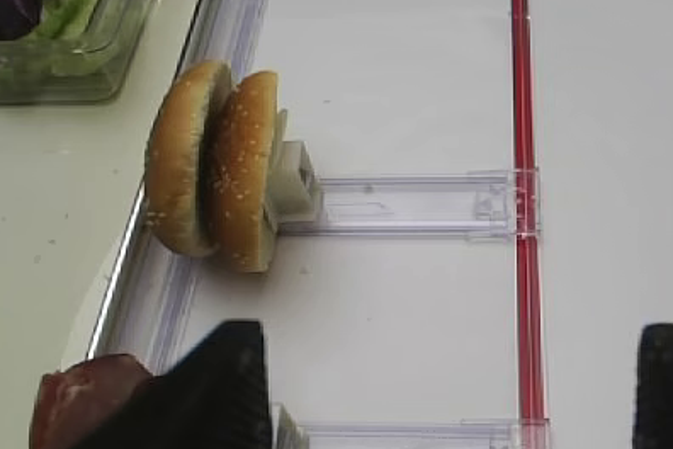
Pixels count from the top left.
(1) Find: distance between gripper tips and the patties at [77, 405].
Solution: My estimate: 23.5cm.
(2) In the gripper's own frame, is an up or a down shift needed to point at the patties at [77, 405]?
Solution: It's down.
